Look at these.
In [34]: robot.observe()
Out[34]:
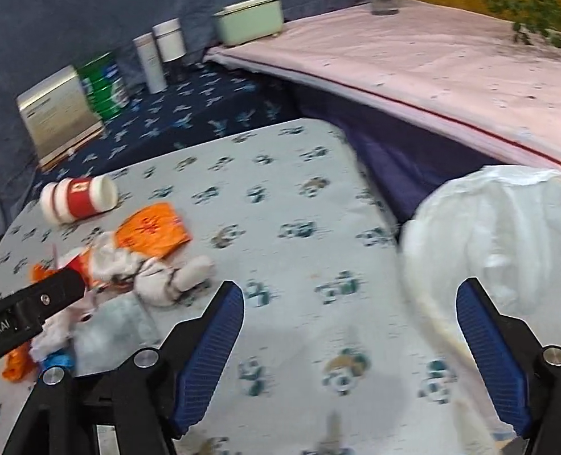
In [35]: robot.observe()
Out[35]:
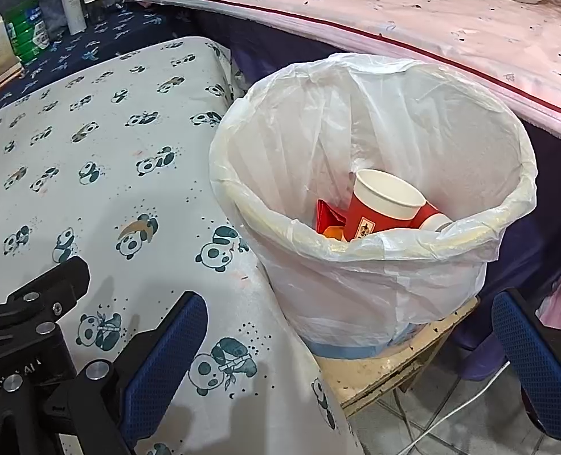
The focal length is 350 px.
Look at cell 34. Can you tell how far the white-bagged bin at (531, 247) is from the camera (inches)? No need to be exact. 14 in
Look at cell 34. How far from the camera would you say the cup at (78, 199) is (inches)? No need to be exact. 18 in
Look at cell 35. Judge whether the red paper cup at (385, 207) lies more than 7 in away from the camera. yep
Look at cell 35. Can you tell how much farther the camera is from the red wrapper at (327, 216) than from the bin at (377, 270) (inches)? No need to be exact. 9 in
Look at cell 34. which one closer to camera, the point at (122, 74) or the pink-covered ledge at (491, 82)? the pink-covered ledge at (491, 82)
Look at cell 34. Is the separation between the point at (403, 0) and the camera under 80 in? yep
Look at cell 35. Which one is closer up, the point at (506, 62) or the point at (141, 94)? the point at (506, 62)
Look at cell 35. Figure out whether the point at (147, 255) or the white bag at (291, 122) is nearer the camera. the point at (147, 255)
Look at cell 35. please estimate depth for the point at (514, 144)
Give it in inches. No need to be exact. 9 in
